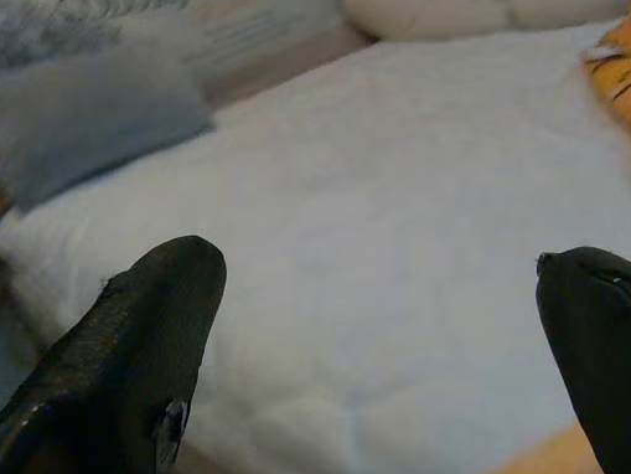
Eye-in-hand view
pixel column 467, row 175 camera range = 0.613 meters
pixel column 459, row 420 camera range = 0.339 meters
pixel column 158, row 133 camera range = 0.985 meters
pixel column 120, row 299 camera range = 0.075 meters
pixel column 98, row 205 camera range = 0.837 meters
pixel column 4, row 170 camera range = 0.889 meters
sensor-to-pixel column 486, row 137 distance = 0.701 meters
